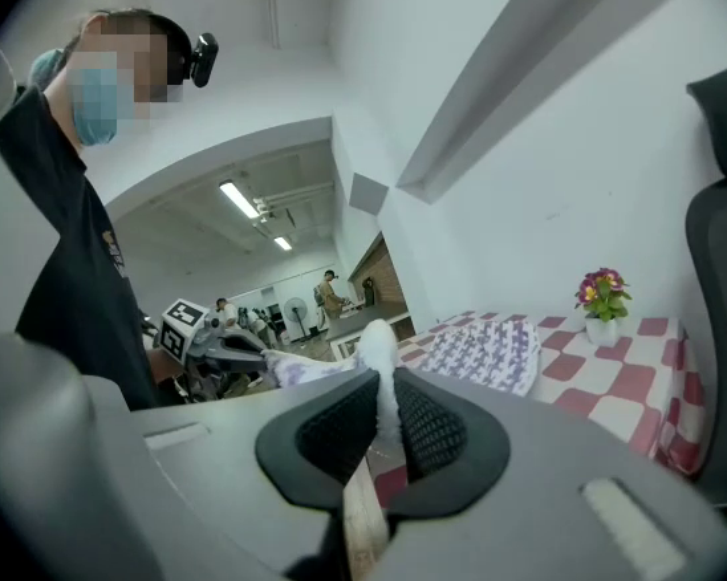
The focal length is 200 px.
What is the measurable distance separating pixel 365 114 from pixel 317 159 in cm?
221.5

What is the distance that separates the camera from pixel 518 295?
0.61 metres

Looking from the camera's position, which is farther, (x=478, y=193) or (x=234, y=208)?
(x=234, y=208)

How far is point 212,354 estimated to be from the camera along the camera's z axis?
11.09 inches

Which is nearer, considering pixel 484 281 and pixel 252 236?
pixel 484 281

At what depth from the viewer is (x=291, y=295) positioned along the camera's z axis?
16.528ft

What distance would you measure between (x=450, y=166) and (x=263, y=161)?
2.66 metres

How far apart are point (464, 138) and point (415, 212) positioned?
44.2 cm

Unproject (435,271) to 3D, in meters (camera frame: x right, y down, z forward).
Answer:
(0.365, -0.095, 0.961)

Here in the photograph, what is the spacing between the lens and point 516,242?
1.779 ft

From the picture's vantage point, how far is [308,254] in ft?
16.76

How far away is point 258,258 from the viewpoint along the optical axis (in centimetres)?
489.1

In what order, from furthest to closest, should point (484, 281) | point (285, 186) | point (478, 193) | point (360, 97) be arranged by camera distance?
point (285, 186) > point (360, 97) > point (484, 281) > point (478, 193)

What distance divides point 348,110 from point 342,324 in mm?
1801

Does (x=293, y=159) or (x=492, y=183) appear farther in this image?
(x=293, y=159)

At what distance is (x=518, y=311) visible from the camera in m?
0.62

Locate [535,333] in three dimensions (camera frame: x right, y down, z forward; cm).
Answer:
(44.8, 12.6, 41.5)

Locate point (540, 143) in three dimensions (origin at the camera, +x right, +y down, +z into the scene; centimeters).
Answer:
(46.4, -38.4, 32.3)

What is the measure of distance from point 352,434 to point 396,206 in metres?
1.02

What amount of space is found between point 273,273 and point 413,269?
4693 mm

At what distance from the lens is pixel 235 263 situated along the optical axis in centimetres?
485.6

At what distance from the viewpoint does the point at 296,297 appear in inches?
198.58

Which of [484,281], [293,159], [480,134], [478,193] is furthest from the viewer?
[293,159]
